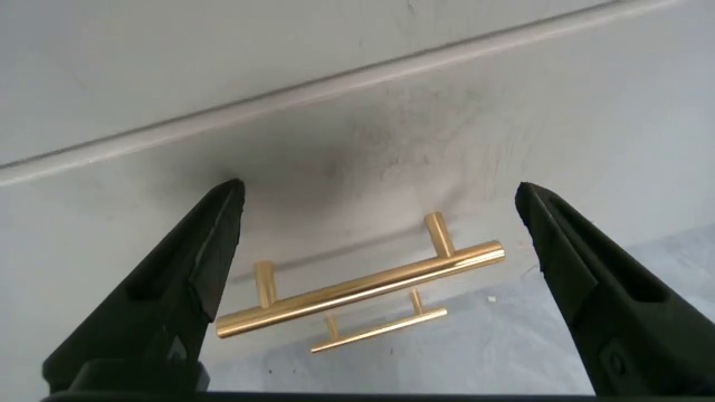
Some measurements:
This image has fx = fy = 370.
[INFO] point 306,372 distance to camera: 59.8 centimetres.
[INFO] point 509,316 distance to camera: 58.5 centimetres.
[INFO] point 466,323 distance to camera: 59.1 centimetres.
[INFO] point 393,362 distance to camera: 58.5 centimetres.
[INFO] point 305,377 distance to camera: 59.5 centimetres.
